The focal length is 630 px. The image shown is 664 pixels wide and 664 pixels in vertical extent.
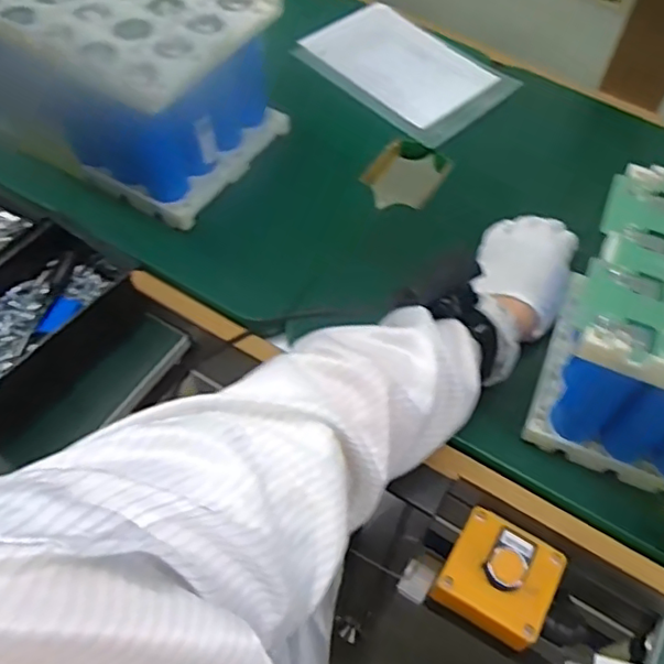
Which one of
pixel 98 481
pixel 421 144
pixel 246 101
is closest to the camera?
pixel 98 481

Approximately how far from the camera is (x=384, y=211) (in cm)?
64.3

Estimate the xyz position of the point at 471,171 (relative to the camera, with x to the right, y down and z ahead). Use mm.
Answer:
(155, -176, 676)

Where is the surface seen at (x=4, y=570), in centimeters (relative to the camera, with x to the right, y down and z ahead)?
(-8.7, 6.4, 17.6)

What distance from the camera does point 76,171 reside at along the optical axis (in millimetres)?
653

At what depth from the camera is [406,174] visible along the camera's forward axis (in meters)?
0.68

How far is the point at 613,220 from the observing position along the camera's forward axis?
1.425 feet

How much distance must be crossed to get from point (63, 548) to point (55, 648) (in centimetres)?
2.6

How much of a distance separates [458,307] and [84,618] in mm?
343

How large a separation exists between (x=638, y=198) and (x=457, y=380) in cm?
19.5

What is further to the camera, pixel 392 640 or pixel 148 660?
pixel 392 640

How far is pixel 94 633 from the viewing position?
17.9 centimetres

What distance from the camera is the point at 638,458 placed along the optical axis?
0.47 m

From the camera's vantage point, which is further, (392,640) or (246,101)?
(392,640)

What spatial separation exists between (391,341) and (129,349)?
29.5 cm

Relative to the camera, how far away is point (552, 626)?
1.532 feet

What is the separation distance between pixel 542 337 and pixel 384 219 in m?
0.20

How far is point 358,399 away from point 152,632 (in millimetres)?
180

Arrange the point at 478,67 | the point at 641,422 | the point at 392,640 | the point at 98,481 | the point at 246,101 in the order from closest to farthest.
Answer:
the point at 98,481, the point at 641,422, the point at 246,101, the point at 478,67, the point at 392,640

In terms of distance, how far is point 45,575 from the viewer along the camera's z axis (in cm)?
18.4

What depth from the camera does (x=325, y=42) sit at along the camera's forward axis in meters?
0.79

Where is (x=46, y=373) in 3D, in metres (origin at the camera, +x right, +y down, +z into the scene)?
(-0.227, 0.034, 0.530)

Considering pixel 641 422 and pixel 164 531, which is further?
pixel 641 422
